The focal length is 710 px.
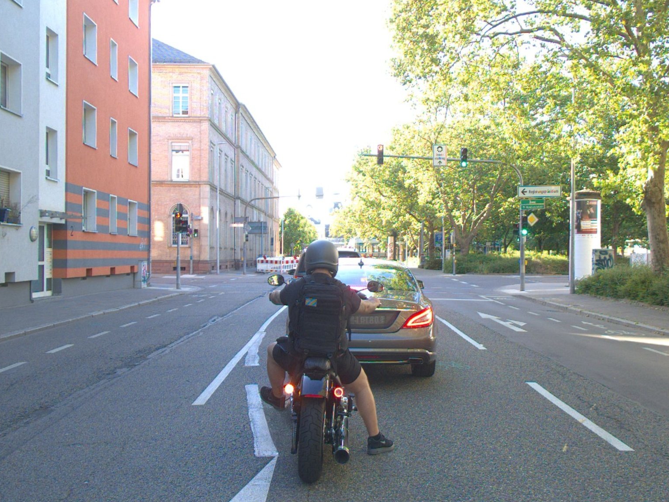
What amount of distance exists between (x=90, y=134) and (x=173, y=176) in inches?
956

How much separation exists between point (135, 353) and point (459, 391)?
5.74 meters

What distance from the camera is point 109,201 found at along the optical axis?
85.4 feet

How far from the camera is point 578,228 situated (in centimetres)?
3204

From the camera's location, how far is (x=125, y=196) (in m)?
27.8

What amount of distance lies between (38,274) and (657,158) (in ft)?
59.7

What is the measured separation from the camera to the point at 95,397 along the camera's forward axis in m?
7.78

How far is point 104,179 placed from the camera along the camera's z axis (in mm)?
25458

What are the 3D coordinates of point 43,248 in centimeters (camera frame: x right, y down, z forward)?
(-874, -6, 2146)

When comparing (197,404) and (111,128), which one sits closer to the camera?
(197,404)

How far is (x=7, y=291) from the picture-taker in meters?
18.4

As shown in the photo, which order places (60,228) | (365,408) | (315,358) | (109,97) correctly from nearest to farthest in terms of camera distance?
(315,358) → (365,408) → (60,228) → (109,97)

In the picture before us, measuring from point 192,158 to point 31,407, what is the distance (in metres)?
42.3

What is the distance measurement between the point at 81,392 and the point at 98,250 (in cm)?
1761

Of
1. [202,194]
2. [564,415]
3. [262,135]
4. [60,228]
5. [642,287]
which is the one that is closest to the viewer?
[564,415]

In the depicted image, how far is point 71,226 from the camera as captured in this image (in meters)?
22.3

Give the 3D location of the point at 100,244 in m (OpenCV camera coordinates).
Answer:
(-8.20, -0.21, 24.99)

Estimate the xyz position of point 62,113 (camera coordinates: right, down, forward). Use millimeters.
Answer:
(-8286, -4013, 21755)

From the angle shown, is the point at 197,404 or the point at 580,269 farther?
the point at 580,269

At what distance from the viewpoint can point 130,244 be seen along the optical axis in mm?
28616

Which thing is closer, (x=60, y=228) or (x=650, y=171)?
(x=650, y=171)

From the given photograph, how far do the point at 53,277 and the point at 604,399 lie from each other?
18.6m

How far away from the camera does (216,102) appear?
5130 centimetres
